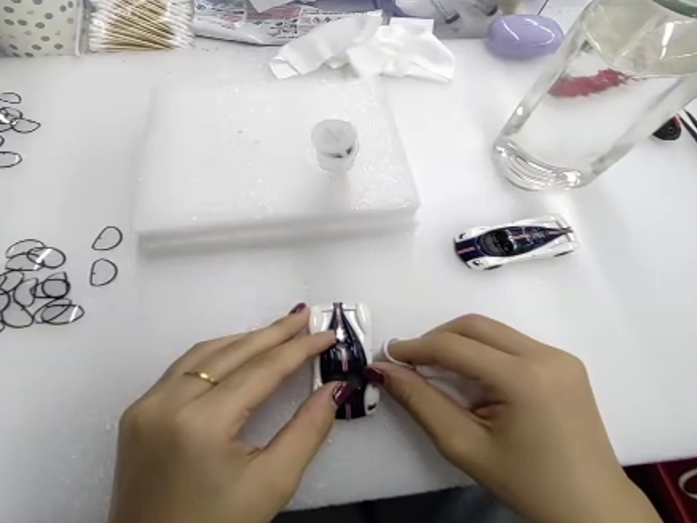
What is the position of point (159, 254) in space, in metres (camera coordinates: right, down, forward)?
(-0.106, -0.006, 0.283)

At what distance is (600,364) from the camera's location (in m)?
0.28

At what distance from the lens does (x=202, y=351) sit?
237mm

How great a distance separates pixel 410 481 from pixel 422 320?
0.10 meters

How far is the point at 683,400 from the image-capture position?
27.5cm

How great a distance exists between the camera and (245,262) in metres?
0.29

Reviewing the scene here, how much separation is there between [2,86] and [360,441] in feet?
1.23

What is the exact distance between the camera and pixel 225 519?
0.650 ft

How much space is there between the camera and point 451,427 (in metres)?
0.22

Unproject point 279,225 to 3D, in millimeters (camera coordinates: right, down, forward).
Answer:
(-37, -26, 269)

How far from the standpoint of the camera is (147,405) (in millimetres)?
208

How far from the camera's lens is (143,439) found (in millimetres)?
198

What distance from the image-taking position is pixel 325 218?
267 millimetres

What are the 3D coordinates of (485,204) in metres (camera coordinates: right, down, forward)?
(0.086, -0.049, 0.318)

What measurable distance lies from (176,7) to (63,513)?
41.2 centimetres
